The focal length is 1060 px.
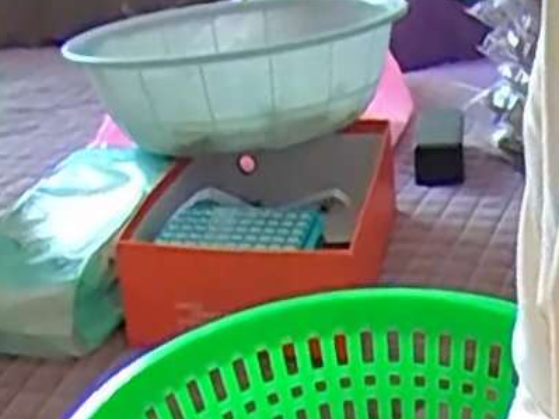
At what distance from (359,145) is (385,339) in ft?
1.545

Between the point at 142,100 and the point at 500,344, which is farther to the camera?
the point at 142,100

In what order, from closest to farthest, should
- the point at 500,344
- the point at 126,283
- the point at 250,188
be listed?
the point at 500,344, the point at 126,283, the point at 250,188

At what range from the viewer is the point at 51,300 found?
82.3 cm

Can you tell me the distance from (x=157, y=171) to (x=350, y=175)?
235 millimetres

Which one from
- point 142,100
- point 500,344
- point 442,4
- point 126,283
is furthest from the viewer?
point 442,4

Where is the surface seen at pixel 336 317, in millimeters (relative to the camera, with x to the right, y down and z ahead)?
(36, 68, 671)

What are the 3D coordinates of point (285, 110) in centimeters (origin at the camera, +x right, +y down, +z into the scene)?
(0.5, -8.4, 89.7)

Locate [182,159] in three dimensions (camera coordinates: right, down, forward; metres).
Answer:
(-0.090, -0.047, 0.987)

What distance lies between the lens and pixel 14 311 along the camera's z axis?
32.93 inches

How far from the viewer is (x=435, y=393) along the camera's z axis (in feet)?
2.198

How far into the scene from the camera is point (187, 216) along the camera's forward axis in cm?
85.7

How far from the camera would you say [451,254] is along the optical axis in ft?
3.185

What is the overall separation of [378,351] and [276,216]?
213mm

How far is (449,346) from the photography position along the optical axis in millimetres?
660

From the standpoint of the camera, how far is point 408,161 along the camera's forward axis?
1.116 m

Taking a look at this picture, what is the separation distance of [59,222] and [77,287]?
4.14 inches

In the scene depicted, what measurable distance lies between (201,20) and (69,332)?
0.447 metres

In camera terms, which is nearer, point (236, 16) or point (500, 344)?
point (500, 344)

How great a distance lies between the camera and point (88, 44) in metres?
1.035

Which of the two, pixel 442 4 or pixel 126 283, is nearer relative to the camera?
pixel 126 283

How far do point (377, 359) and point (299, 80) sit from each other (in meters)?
0.296

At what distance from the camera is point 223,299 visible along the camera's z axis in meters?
0.857
